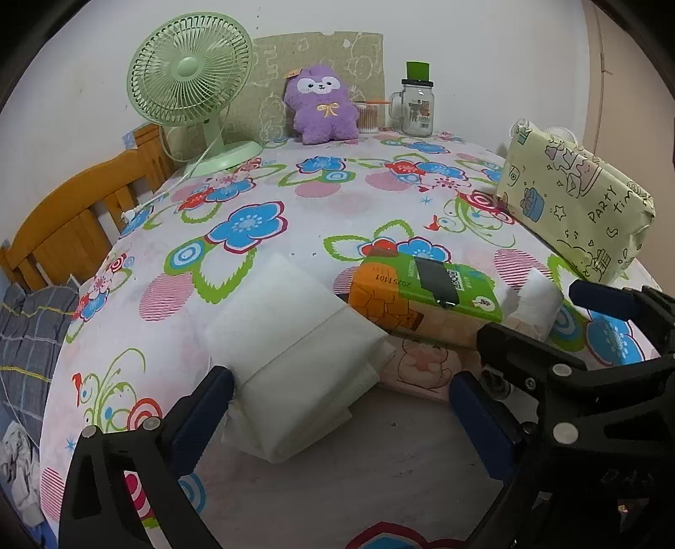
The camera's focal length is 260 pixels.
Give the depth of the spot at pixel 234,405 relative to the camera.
~99 millimetres.
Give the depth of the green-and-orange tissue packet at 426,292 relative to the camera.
~109 millimetres.
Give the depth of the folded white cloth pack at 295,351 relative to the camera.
~101 millimetres.
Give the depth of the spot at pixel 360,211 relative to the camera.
~240 millimetres.
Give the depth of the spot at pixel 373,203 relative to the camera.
~252 millimetres.
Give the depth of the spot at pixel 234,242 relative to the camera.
~219 millimetres.
